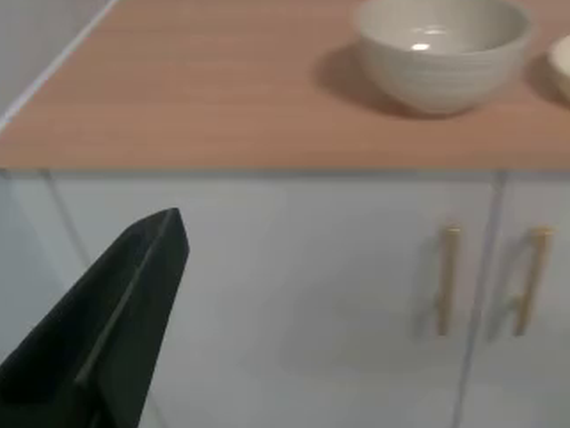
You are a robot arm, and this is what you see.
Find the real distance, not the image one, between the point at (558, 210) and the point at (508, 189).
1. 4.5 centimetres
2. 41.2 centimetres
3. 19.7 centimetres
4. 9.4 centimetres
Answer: 1
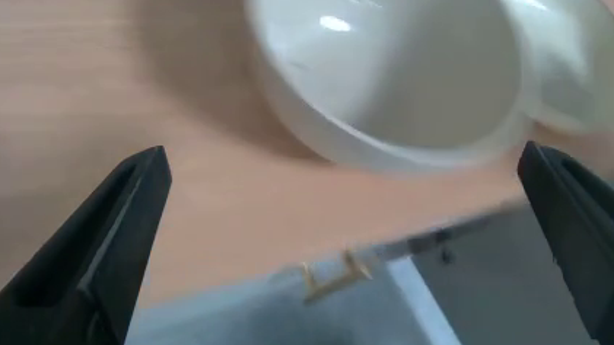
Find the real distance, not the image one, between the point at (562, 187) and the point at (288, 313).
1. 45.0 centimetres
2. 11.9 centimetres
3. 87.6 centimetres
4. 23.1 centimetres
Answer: 3
